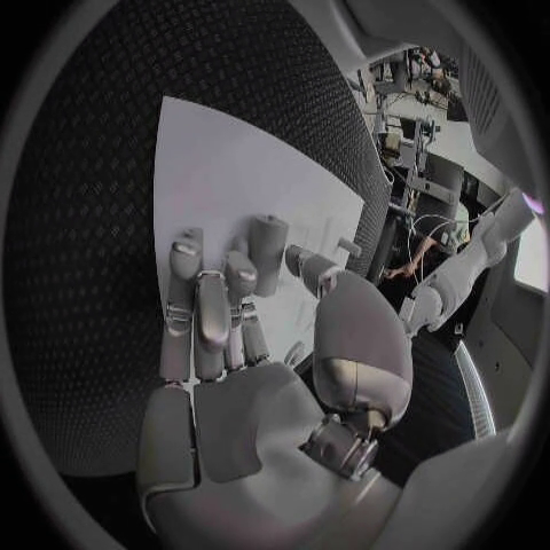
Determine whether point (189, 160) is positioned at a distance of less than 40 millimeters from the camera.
No.
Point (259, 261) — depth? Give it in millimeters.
134 millimeters.
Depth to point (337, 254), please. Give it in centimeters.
28.9 centimeters.
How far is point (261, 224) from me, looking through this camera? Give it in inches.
4.9 inches.
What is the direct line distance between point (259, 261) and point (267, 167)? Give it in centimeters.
7.1 centimeters.
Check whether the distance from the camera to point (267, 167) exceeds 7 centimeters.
Yes.
